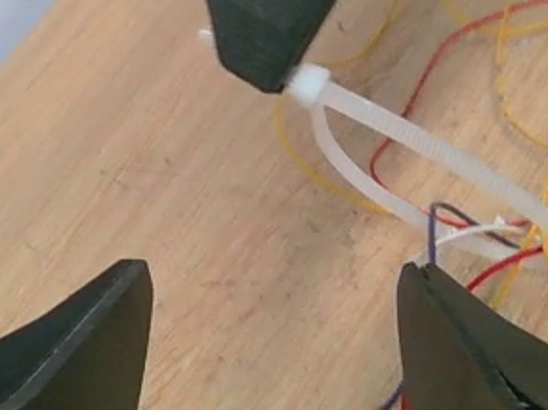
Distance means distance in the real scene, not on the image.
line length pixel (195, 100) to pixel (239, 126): 4.8 centimeters
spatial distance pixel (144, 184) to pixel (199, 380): 13.6 centimeters
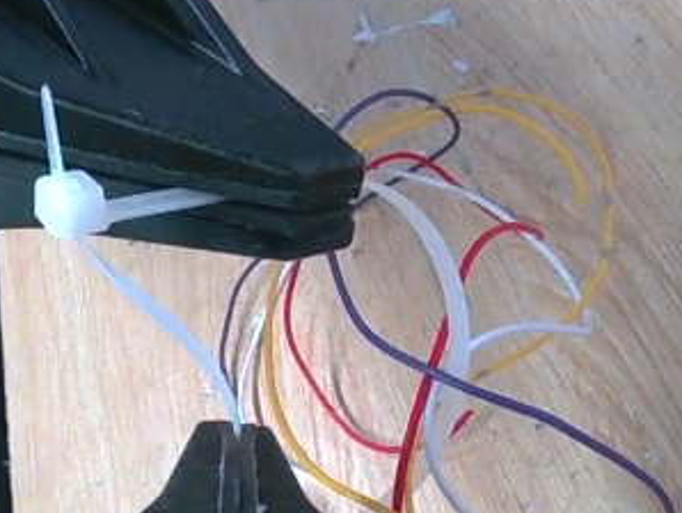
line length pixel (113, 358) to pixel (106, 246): 5.1 centimeters
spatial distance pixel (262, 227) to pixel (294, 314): 17.7 centimeters
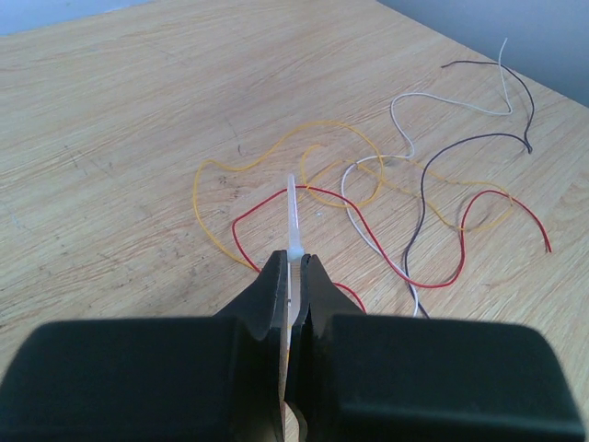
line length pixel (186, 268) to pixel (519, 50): 59.7 centimeters
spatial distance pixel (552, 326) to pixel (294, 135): 28.0 centimeters
